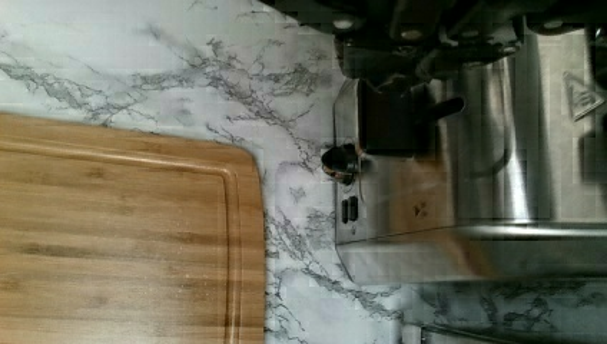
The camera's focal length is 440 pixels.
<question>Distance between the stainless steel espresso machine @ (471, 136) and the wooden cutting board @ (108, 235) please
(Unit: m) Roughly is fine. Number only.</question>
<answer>0.23</answer>
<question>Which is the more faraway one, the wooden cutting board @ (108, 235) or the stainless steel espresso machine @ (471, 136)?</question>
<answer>wooden cutting board</answer>
